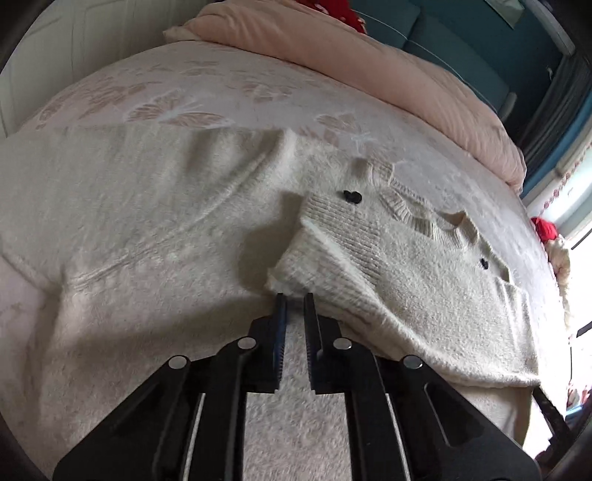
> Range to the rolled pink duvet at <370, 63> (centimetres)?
roughly 47.5 centimetres
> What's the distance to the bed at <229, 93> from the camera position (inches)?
roughly 10.4 inches
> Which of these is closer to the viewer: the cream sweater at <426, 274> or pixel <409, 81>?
the cream sweater at <426, 274>
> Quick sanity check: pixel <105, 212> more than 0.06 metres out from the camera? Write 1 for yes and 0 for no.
1
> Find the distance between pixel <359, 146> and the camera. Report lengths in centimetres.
roughly 28.1 centimetres
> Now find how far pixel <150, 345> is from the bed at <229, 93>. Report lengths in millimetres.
roughly 315 millimetres
